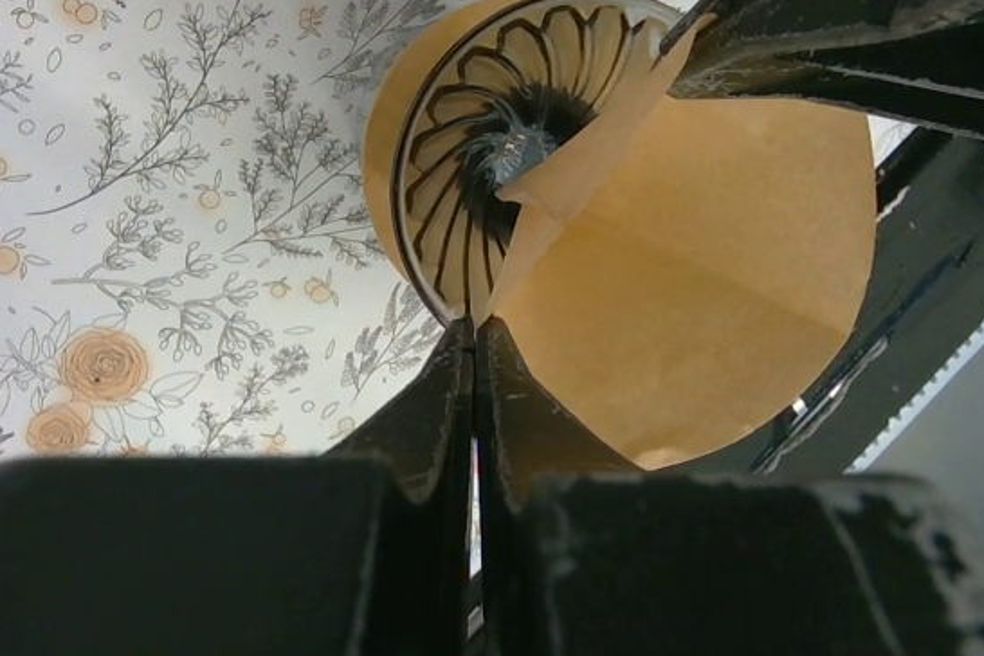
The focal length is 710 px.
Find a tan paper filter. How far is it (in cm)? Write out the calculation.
Location: (683, 276)
Edge pixels: (594, 122), (812, 379)
Size in pixels = √((812 − 594)² + (379 − 122)²) = 337 px
Physical size ≈ 8.6 cm
Distance = focal length × physical size / size in pixels = 710 × 8.6 / 337 = 18.1 cm
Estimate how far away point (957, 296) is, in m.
0.436
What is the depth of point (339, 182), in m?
0.342
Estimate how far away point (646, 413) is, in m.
0.177
